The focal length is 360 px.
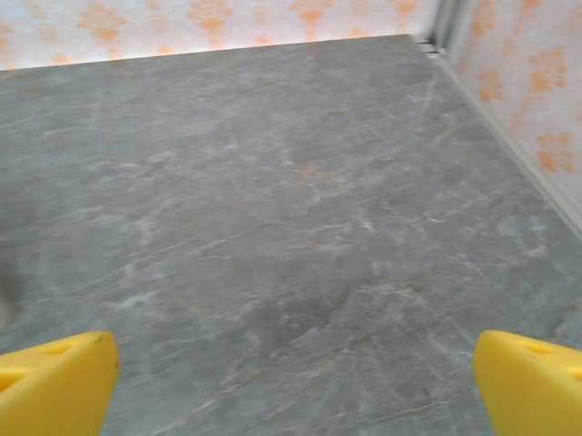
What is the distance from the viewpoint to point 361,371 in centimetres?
22.6

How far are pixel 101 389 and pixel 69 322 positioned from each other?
0.196m

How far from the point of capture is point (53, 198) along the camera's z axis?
1.051 ft

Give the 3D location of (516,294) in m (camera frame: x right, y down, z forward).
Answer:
(0.163, 0.059, 0.259)

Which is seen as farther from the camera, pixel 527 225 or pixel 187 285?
pixel 527 225

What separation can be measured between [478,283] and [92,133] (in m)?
0.399

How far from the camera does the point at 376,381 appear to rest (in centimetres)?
22.2

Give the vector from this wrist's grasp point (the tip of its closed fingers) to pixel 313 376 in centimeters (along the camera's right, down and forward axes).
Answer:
(1.1, 6.7, 13.1)

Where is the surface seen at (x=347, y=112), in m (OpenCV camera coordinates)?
(0.060, -0.116, 0.402)

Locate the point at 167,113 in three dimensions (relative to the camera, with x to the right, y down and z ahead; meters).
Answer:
(-0.144, -0.114, 0.400)

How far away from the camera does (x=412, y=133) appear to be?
376 millimetres

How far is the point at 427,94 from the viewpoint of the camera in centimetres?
42.4

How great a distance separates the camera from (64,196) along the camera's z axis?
322 mm

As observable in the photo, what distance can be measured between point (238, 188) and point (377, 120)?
176 millimetres

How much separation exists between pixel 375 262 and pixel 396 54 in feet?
1.119

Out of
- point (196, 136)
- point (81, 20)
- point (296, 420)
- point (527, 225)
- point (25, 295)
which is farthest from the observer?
point (81, 20)

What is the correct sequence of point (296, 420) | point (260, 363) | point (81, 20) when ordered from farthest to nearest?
point (81, 20)
point (260, 363)
point (296, 420)

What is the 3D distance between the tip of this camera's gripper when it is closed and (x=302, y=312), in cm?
16.1

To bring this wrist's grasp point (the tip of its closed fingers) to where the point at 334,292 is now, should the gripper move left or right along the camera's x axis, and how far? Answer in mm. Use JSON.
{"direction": "right", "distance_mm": 29}

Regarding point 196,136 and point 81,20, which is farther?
point 81,20

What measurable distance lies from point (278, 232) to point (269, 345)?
0.094 meters

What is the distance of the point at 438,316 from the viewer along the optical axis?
24.9cm

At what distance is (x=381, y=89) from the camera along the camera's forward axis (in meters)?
0.430

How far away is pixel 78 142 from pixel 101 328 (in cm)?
22.1

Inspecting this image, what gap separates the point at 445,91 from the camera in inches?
16.86

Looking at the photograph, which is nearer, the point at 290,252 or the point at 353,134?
the point at 290,252

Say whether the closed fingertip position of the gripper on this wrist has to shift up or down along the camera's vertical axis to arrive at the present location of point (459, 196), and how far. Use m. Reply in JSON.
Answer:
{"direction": "up", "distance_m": 0.052}
